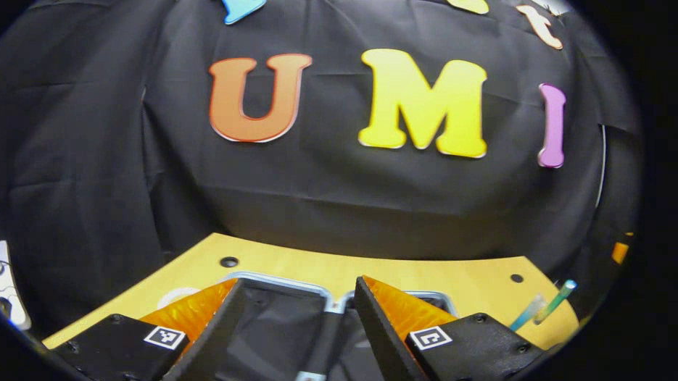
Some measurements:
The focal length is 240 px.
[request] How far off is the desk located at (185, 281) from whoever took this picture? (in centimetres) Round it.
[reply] Roughly 38 centimetres from the viewpoint.
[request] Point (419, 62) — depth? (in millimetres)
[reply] 476 millimetres from the camera.
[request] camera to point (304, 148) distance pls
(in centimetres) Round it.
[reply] Around 55 centimetres.
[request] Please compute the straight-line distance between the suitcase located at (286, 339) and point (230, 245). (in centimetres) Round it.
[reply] Looks like 39 centimetres.
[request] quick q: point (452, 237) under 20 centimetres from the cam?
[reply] No
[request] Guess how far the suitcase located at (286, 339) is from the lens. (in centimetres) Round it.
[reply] About 27 centimetres from the camera.
